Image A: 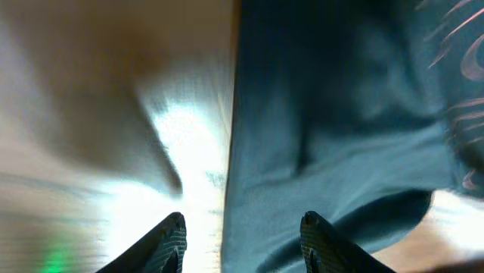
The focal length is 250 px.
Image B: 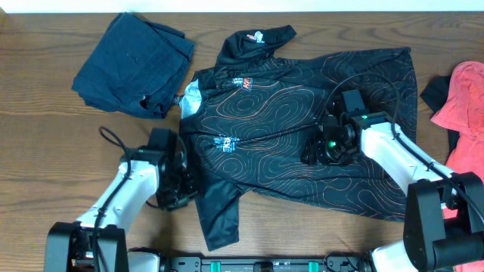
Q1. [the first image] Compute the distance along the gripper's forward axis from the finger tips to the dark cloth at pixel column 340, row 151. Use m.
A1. Approx. 0.031 m.

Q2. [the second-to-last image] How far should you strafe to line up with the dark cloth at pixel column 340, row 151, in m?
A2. About 0.047 m to the right, I think.

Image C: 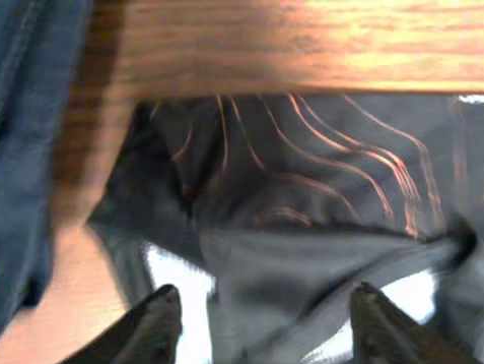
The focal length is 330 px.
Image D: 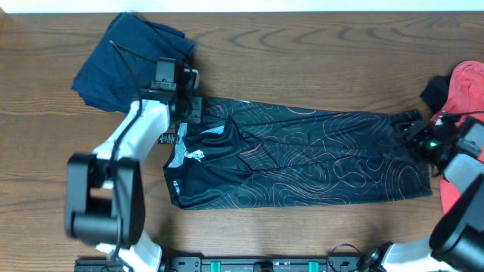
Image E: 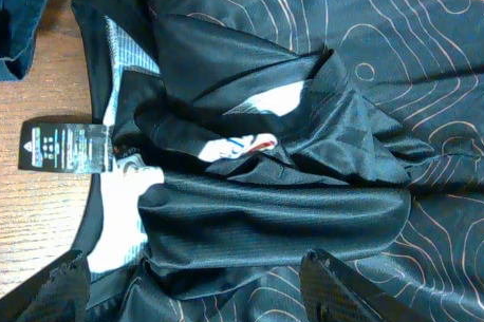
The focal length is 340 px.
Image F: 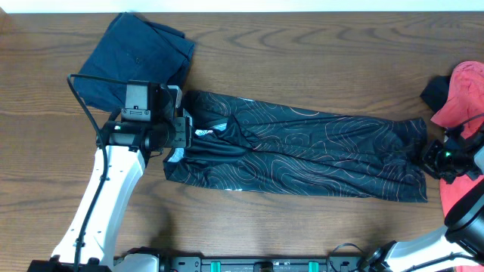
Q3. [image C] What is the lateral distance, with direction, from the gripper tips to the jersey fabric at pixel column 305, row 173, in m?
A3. It comes to 0.019 m to the right.

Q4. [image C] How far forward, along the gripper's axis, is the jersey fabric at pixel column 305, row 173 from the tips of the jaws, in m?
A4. Close to 0.068 m.

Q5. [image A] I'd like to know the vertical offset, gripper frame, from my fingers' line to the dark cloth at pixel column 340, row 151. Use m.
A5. Just 0.015 m up.

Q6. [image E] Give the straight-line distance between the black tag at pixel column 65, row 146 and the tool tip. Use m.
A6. Approximately 0.146 m.

